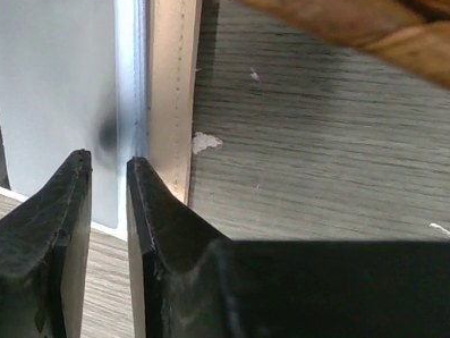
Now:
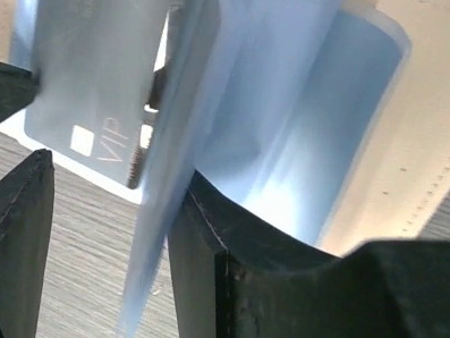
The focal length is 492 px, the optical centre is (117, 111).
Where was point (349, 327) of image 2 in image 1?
on the gripper
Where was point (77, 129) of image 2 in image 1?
out of view
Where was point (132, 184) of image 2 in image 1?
out of view
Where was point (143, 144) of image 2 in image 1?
out of view
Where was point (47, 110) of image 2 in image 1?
out of view
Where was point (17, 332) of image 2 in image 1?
on the gripper
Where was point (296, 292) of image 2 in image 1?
on the gripper
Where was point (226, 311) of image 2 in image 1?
on the gripper
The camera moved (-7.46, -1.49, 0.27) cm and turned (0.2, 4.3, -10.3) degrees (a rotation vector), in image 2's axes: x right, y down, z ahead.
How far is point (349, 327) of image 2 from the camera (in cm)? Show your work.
Same point in image 1: it moves with the camera, so can't triangulate
Depth ≈ 4.0 cm
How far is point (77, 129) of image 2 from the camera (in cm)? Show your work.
Same point in image 1: out of view, so can't triangulate
Depth ≈ 17.7 cm
